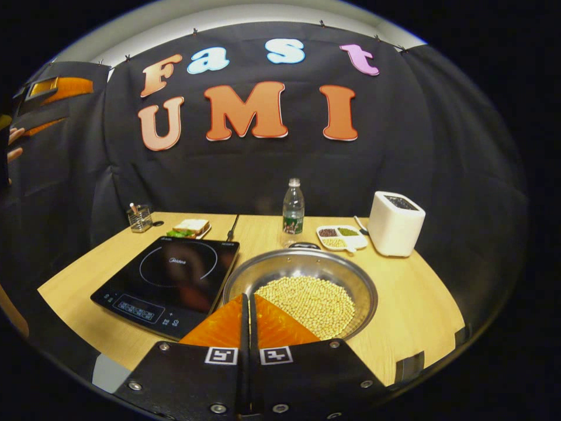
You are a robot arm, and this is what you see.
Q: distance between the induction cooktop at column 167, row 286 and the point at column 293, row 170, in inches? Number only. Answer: 27.5
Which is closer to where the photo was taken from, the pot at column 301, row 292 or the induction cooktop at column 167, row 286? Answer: induction cooktop
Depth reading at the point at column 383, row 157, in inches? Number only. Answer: 30.4
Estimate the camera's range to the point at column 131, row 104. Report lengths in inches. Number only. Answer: 23.1
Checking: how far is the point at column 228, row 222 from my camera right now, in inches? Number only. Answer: 29.1
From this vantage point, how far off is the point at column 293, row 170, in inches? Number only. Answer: 32.0
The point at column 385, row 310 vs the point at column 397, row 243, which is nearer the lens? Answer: point at column 385, row 310
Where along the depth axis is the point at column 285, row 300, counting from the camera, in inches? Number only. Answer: 13.1
